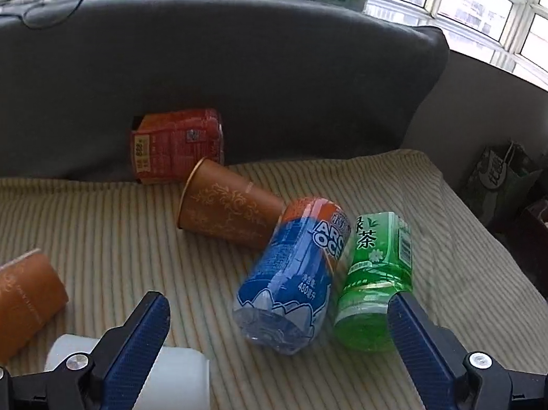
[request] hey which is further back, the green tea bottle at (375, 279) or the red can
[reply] red can
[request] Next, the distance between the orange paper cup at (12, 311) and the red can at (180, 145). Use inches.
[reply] 8.7
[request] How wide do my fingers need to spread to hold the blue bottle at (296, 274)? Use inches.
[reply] 2.3
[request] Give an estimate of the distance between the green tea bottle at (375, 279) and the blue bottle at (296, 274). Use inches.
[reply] 2.4
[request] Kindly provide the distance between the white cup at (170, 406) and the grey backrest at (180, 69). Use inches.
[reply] 12.4
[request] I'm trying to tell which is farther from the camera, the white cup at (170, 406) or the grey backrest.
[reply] grey backrest
